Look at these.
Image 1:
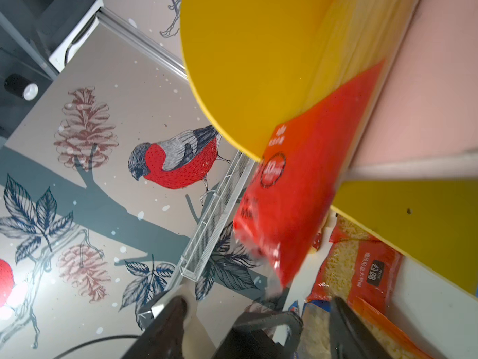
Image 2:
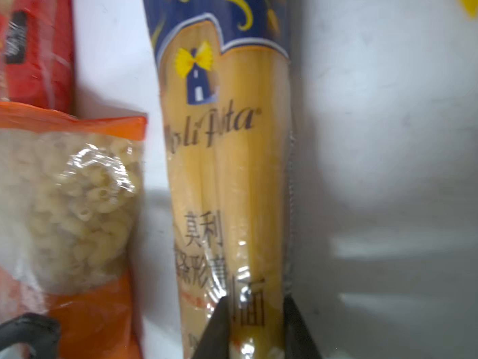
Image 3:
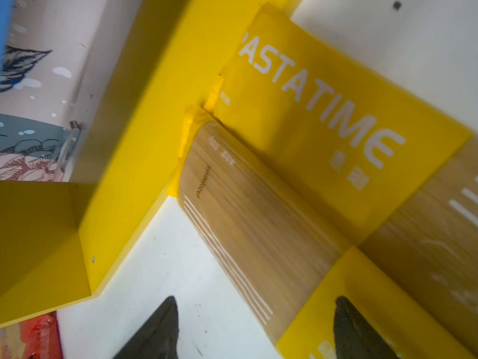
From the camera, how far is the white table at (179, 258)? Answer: Approximately 23.4 cm.
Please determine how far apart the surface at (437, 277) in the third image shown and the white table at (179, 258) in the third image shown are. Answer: Approximately 20.6 cm.
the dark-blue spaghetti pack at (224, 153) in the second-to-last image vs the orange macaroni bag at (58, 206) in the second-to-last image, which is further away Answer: The orange macaroni bag.
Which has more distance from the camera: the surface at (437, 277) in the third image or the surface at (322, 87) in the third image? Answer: The surface at (322, 87) in the third image.
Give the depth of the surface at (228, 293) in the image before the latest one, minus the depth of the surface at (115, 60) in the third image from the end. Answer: -68.2 cm.
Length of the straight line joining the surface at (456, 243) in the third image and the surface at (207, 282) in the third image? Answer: Approximately 17.7 cm.
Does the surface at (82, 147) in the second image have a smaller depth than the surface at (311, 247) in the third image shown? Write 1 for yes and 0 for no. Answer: 0
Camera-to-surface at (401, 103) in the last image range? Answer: Approximately 9.5 cm.
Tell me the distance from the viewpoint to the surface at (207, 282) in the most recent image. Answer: Approximately 20.5 cm.
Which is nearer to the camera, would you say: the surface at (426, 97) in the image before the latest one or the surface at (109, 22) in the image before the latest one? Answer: The surface at (426, 97) in the image before the latest one.
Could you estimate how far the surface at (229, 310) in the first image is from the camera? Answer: Approximately 79.1 cm.
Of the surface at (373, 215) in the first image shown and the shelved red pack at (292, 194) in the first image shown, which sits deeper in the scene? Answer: The surface at (373, 215) in the first image shown.
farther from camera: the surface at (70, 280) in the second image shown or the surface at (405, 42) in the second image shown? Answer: The surface at (70, 280) in the second image shown.
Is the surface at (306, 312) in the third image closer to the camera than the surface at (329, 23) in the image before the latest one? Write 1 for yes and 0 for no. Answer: 0
